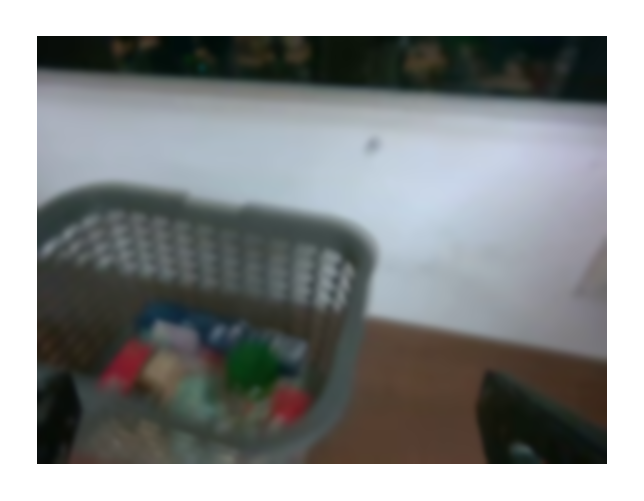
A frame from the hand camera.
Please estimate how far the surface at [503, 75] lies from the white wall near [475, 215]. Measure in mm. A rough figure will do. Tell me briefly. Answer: ~192mm
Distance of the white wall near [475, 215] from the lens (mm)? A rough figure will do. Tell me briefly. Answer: The camera is 591mm from the white wall near [475, 215].
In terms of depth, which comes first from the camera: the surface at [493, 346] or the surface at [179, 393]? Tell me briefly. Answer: Closer: the surface at [179, 393]
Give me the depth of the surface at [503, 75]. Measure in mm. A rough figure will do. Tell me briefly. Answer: 481mm, roughly.
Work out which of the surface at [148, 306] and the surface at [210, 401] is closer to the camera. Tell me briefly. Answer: The surface at [210, 401] is nearer.
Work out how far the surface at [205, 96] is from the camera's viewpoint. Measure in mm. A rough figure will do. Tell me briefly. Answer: About 553mm.
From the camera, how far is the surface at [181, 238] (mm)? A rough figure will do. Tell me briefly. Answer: Roughly 545mm from the viewpoint.
